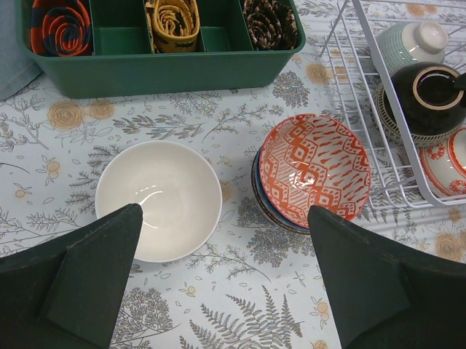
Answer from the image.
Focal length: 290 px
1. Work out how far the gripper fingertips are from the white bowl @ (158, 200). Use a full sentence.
The separation between the fingertips and the white bowl @ (158, 200) measures 0.19 m.
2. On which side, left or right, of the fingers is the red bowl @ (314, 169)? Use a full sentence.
The red bowl @ (314, 169) is positioned to the gripper's right.
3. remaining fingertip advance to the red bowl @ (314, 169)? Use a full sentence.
Along the gripper's pointing direction, the red bowl @ (314, 169) lies ahead of the fingertips by 0.13 m.
